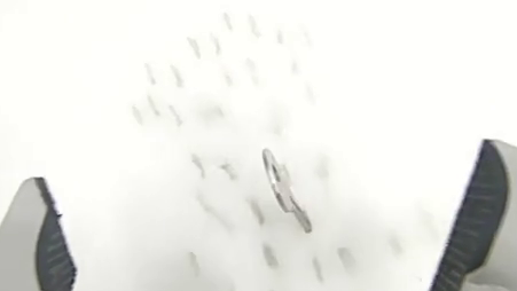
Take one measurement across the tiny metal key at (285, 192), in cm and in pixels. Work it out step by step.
Physical size ≈ 2.9 cm
Edges: (265, 149), (302, 229)
Apparent size = sqrt((302 - 265)^2 + (229 - 149)^2) = 88 px
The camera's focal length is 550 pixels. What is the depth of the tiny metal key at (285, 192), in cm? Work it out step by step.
Depth = focal length * physical size / apparent size = 550 * 2.9 / 88 = 18.1 cm
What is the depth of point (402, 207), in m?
0.177
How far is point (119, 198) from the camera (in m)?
0.176
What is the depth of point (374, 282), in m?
0.173
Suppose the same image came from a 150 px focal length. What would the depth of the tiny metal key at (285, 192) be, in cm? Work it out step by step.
Depth = focal length * physical size / apparent size = 150 * 2.9 / 88 = 4.9 cm
